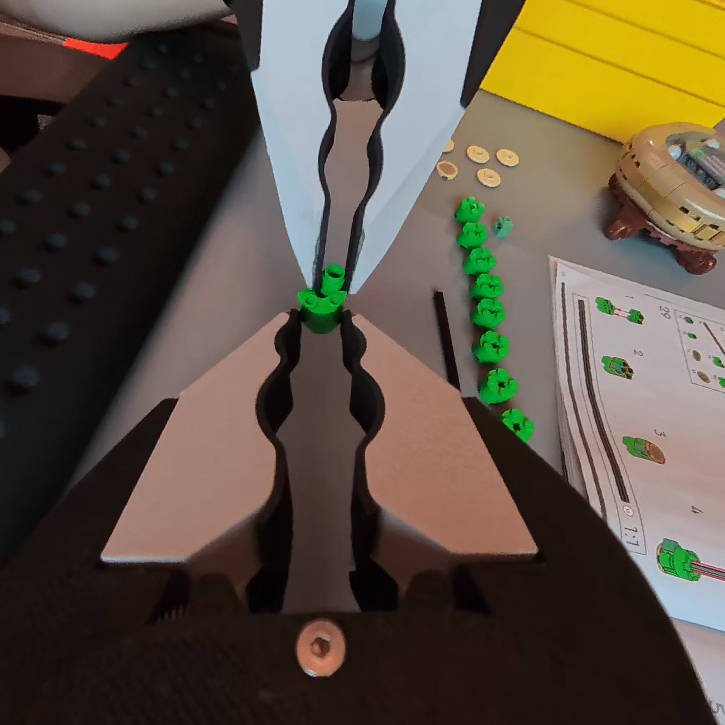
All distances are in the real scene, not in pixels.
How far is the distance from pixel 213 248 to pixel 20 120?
0.361 m

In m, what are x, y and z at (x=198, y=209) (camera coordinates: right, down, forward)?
(-0.089, -0.082, 0.219)

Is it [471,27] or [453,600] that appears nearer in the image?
[453,600]

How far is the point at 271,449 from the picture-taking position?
81mm

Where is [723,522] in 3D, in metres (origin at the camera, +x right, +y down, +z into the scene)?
(0.157, 0.070, 0.205)

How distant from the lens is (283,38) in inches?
4.62

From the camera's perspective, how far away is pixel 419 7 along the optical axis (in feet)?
0.397

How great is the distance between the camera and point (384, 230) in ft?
0.440

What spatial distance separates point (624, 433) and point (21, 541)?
0.263m

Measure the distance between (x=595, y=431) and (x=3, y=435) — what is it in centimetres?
25.4

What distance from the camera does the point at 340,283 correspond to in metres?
0.138

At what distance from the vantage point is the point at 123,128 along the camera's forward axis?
0.222m

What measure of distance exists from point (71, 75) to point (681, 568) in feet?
1.912

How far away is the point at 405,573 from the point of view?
7.3 cm

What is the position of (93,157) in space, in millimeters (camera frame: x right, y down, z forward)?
(-140, -106, 206)

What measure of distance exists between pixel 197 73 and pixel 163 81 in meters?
0.024

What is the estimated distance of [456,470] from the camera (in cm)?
8.0

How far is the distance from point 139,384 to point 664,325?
30.4 centimetres

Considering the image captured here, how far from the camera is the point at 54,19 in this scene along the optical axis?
25.4cm
